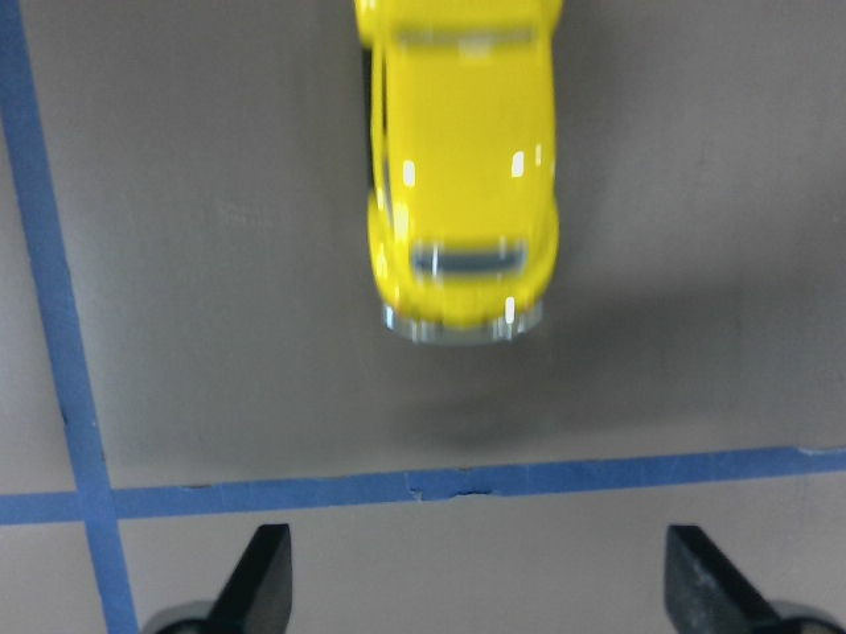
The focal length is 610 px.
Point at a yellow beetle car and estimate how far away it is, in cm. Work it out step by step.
Pixel: (459, 89)
Endpoints: (372, 171), (554, 171)
Size in pixels = 554 - 372 = 182 px
Physical size ≈ 3.9 cm
Distance from the camera = focal length × physical size / size in pixels = 610 × 3.9 / 182 = 13.1 cm
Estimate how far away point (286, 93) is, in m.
0.15
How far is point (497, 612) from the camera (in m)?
0.19
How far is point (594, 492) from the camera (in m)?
0.18
